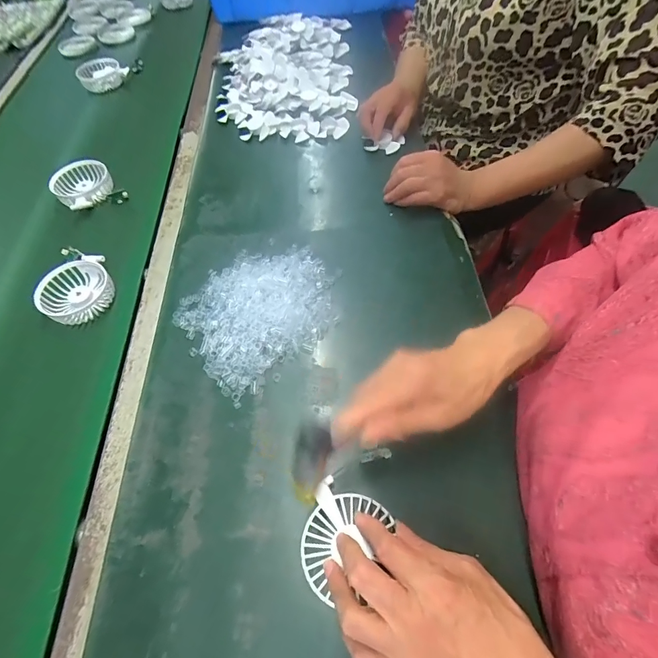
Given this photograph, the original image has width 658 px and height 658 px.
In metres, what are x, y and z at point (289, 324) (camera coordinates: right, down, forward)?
(-0.046, -0.005, 0.444)

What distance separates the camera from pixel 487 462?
367 mm

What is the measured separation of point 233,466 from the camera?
37.6 cm

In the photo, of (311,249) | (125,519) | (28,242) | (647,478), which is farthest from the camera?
(28,242)

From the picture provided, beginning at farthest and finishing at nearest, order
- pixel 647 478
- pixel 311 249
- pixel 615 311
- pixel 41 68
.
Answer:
pixel 41 68 → pixel 311 249 → pixel 615 311 → pixel 647 478

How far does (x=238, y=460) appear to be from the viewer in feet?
1.24

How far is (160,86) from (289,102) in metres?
0.35

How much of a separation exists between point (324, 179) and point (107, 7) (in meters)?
0.93

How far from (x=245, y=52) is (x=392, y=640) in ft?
3.21

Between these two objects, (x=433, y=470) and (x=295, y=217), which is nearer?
(x=433, y=470)

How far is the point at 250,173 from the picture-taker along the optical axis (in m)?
0.61

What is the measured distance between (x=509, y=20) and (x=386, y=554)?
0.70 m

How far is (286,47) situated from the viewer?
0.82m

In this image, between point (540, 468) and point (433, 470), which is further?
point (433, 470)

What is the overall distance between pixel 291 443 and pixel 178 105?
2.512 feet

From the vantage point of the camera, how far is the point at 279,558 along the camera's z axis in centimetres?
33.7

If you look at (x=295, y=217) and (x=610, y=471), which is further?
(x=295, y=217)

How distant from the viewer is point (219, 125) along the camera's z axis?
703mm

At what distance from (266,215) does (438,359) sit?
0.38 m

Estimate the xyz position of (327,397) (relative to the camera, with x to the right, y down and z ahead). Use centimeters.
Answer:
(-0.1, 7.5, 41.4)

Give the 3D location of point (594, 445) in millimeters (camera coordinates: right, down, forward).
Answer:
(178, 78, 254)

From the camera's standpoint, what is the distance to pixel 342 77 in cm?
77.0

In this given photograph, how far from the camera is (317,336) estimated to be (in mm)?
450
